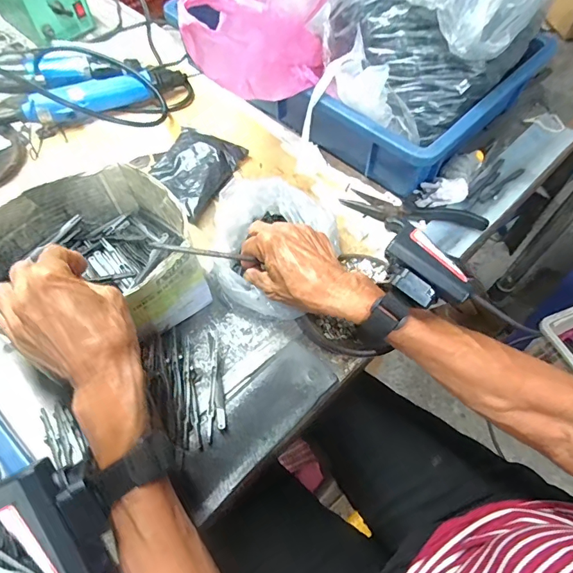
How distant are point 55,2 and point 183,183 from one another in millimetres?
374

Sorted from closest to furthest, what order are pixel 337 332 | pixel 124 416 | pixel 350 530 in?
pixel 124 416 < pixel 337 332 < pixel 350 530

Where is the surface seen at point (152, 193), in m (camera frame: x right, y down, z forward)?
(-0.126, -0.086, 0.402)

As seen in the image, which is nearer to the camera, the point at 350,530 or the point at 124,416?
the point at 124,416

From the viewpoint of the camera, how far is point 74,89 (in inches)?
21.77

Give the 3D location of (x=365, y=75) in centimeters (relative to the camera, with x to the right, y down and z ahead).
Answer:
(8.4, -22.3, 47.5)

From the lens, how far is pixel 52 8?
24.94 inches

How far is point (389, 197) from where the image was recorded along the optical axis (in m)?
0.511

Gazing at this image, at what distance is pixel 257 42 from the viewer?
42.0cm

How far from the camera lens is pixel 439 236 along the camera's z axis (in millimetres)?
469

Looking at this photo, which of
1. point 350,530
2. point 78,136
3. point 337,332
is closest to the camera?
point 337,332

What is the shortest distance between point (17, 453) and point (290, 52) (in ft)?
1.513

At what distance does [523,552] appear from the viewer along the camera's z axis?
27.8 cm

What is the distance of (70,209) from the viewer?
0.411 meters

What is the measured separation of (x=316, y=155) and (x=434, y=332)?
12.24 inches

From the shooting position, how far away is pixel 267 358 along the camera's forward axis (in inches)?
15.39

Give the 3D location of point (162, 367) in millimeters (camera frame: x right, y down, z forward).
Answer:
(-110, 73, 363)

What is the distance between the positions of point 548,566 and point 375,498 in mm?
207

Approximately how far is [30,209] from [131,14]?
0.489m

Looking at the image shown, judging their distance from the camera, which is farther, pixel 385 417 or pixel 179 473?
pixel 385 417

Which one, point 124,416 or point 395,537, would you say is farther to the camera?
point 395,537

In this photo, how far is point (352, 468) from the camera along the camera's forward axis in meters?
0.470

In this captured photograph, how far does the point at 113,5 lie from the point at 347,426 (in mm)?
763
